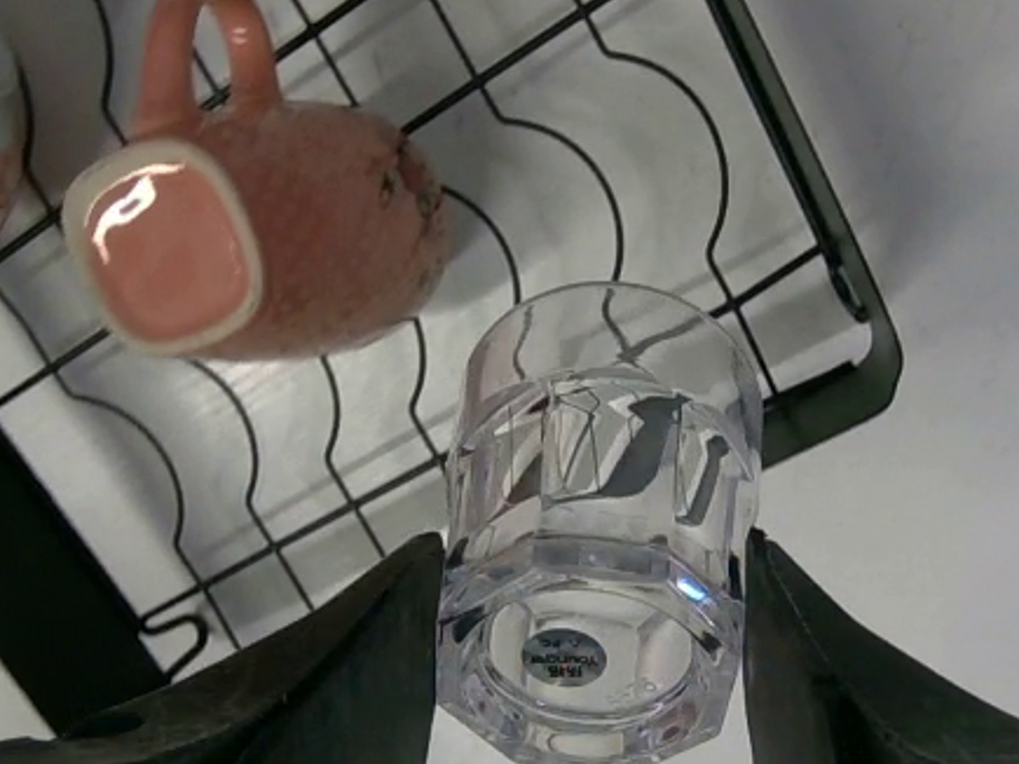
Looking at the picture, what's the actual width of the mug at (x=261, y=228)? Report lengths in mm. 74
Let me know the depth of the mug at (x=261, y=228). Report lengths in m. 0.191
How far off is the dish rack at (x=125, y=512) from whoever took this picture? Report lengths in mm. 338
